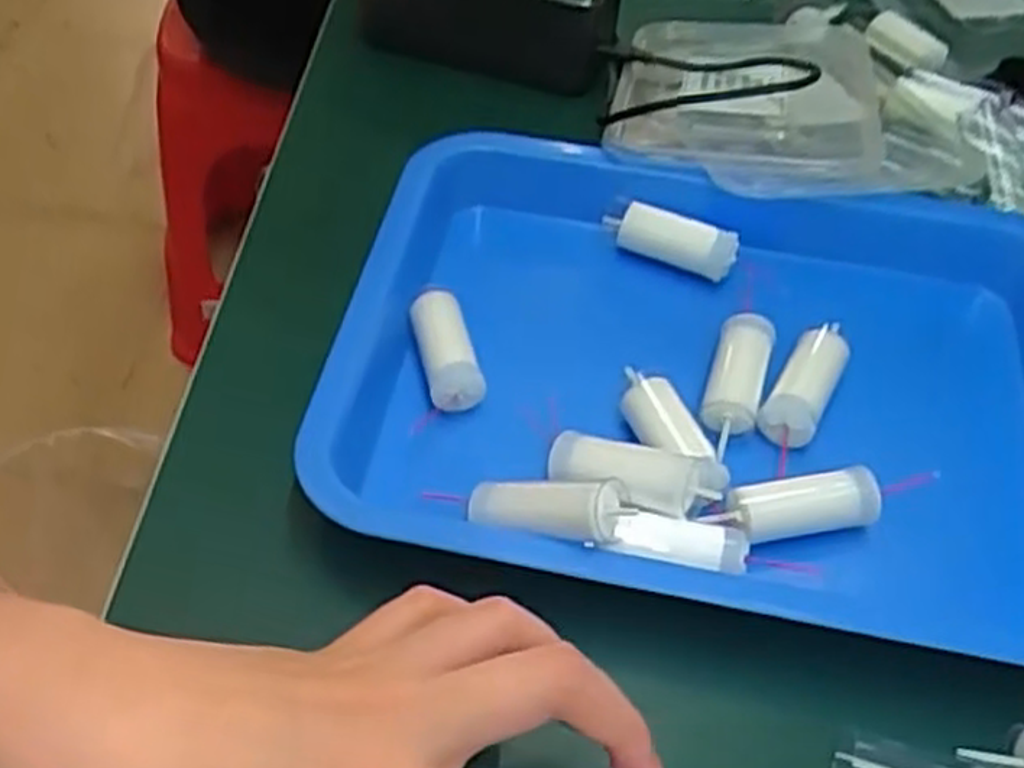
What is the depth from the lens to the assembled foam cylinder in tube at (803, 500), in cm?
35.4
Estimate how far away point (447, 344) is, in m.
0.383
